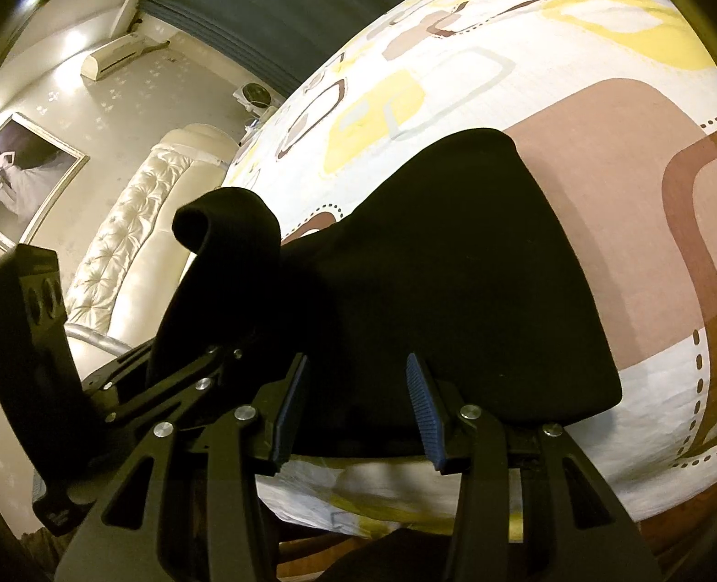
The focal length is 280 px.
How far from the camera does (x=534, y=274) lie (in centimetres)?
9.0

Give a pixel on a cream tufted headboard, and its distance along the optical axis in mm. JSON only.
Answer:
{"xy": [144, 221], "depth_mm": 1107}

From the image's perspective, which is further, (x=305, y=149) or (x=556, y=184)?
(x=305, y=149)

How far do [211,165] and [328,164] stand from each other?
1.51m

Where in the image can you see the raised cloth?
(226,221)

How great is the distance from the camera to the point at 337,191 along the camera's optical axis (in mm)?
303

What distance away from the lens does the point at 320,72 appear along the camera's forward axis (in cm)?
98.9

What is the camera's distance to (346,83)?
1.769ft

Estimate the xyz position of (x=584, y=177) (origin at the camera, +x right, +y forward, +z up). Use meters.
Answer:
(0.124, 0.108, 0.062)

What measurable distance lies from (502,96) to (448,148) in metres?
0.12

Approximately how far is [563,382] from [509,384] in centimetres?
2.0

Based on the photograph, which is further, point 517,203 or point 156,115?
point 156,115

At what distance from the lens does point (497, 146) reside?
4.62 inches

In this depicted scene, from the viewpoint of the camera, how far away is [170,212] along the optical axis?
1202 mm

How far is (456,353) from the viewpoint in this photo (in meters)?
0.10

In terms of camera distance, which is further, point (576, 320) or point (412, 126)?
point (412, 126)

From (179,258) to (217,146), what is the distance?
34.99 inches

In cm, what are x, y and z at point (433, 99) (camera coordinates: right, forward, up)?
(8.0, 24.4, 20.5)

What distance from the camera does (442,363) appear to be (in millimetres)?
105
